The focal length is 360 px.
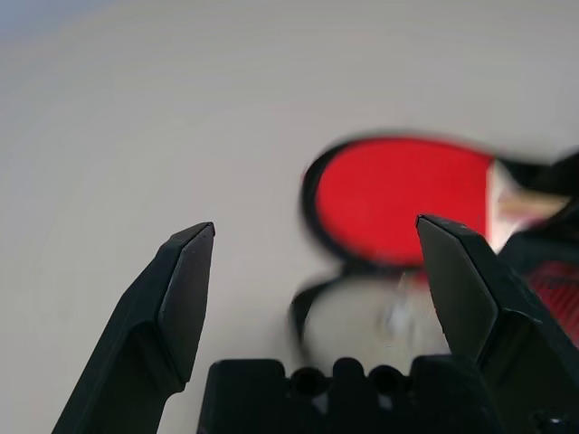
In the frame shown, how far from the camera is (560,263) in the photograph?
26.6cm

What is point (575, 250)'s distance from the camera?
0.894 ft

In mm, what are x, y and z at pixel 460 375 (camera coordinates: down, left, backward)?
(27, -29, -61)

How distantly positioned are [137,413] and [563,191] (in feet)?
1.184

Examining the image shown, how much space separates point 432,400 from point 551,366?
0.085ft

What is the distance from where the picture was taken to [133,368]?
2.97 inches

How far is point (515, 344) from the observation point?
74 mm

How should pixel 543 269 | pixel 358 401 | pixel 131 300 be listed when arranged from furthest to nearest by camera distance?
pixel 543 269, pixel 131 300, pixel 358 401

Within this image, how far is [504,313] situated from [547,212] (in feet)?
0.934

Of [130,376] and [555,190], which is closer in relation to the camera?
[130,376]

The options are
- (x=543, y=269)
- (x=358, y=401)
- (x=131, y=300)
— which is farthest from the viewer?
(x=543, y=269)

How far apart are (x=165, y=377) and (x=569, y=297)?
28.1 centimetres

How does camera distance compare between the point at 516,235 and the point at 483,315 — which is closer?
the point at 483,315

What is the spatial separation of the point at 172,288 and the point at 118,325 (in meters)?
0.015

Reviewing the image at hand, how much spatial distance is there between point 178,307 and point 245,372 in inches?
1.34

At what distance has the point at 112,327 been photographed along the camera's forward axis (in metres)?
0.076

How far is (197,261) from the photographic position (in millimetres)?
109

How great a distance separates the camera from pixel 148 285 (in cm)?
8.8

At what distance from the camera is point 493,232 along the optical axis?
29.2 centimetres

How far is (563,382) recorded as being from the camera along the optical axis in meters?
0.062

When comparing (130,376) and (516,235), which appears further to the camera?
(516,235)

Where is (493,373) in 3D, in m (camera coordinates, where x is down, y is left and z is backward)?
(0.035, -0.046, -0.080)

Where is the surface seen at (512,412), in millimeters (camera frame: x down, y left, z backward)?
(41, -47, -75)
